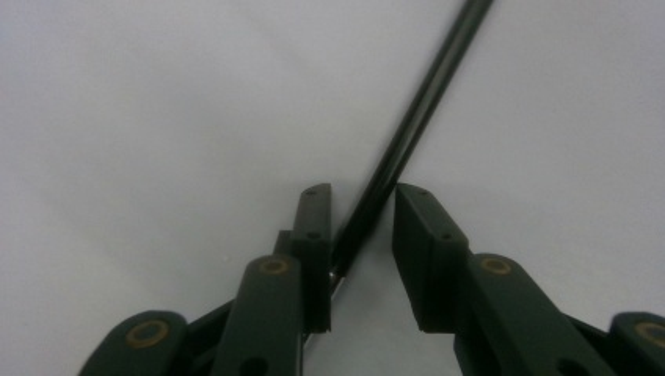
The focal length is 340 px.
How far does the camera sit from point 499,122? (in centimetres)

Its depth is about 11.2cm.

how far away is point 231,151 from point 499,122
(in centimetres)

Approximately 8.9cm.

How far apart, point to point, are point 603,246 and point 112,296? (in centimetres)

Approximately 17.2cm.

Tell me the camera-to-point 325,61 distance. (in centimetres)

That's 10.9cm.

